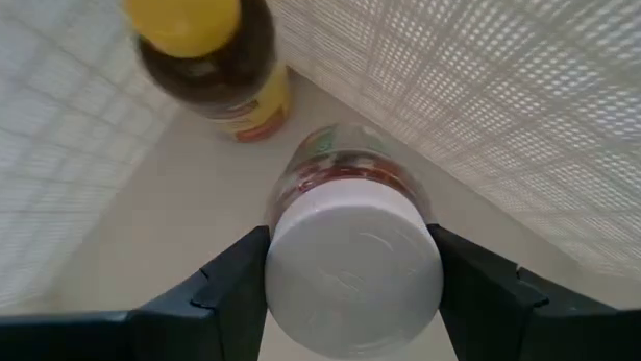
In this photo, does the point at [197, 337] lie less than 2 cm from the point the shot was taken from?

no

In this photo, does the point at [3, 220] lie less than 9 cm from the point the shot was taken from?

no

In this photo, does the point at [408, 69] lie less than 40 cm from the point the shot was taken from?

yes

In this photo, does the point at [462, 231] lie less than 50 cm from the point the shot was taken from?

yes

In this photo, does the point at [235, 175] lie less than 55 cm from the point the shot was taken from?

yes

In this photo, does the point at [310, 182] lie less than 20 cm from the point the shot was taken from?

yes

